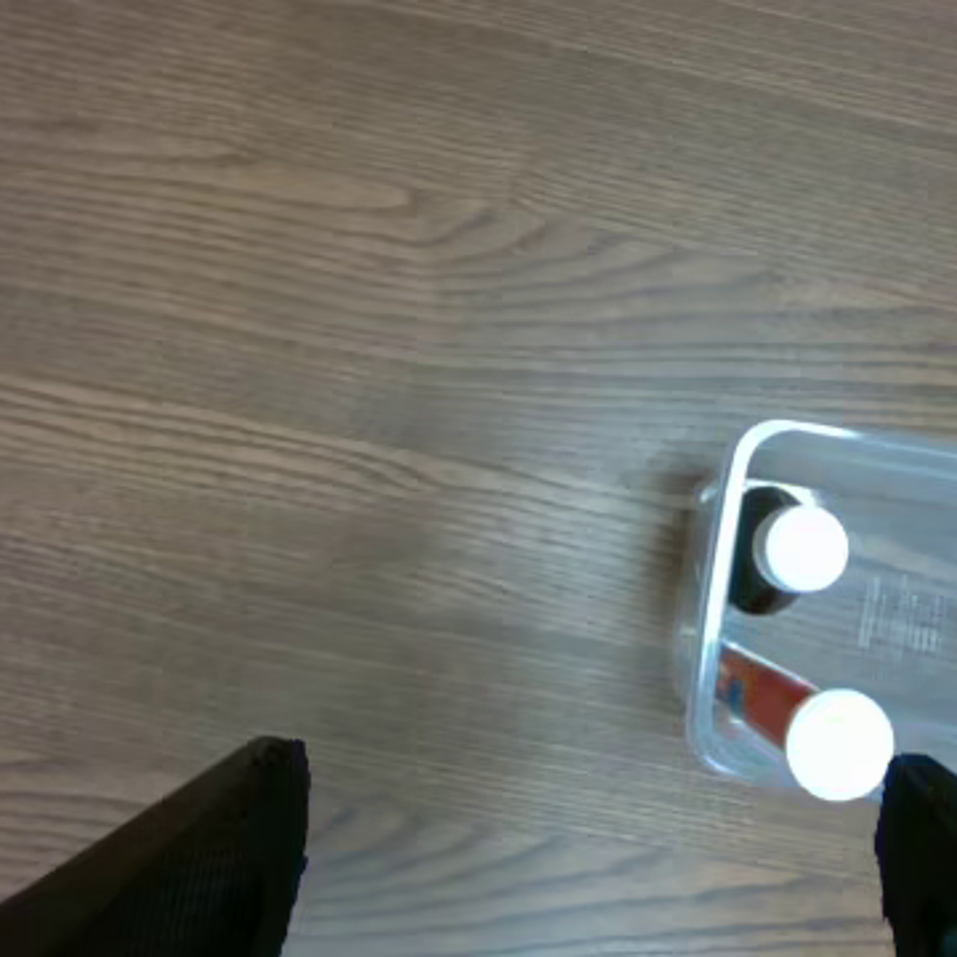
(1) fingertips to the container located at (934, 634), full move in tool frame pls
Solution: right 16.7 cm / down 17.9 cm / forward 27.4 cm
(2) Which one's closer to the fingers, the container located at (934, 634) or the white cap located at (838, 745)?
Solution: the white cap
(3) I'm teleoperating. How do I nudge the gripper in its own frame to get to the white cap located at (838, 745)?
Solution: right 7.7 cm / down 11.9 cm / forward 13.3 cm
